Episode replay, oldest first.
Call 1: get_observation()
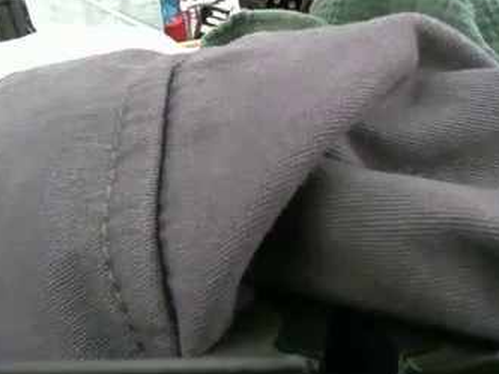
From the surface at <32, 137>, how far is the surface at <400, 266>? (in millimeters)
65
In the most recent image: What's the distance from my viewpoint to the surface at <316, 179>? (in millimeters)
73
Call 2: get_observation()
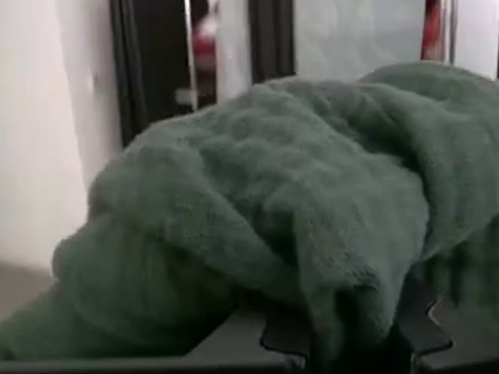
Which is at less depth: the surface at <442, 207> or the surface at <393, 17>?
surface at <442, 207>
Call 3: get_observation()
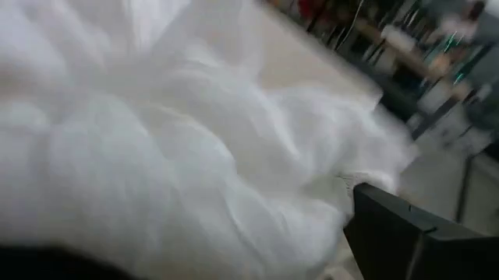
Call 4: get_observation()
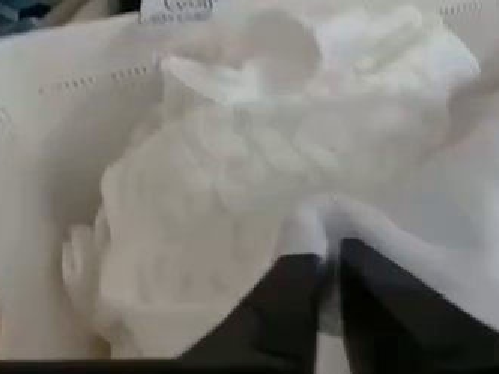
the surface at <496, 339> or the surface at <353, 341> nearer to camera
surface at <496, 339>
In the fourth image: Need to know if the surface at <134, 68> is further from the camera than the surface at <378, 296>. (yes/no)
yes
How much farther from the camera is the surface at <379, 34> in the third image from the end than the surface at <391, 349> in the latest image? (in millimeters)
1940
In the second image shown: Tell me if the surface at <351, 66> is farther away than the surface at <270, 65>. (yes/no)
yes
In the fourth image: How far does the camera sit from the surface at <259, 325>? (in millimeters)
66
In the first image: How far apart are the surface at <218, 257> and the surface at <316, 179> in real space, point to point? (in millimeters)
19
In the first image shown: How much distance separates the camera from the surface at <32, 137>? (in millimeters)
86
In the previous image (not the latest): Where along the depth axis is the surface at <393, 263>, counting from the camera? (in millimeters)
68
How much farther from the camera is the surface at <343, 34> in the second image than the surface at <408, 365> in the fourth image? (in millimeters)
1997
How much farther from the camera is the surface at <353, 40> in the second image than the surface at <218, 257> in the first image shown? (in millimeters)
1986
